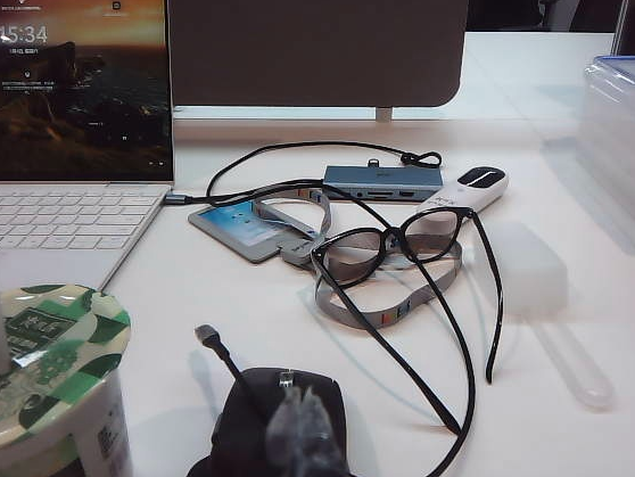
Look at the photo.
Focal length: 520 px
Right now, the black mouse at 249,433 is one hundred forty-five millimetres from the gripper tips.
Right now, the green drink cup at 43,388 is one hundred thirty-two millimetres from the gripper tips.
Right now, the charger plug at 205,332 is two hundred eight millimetres from the gripper tips.
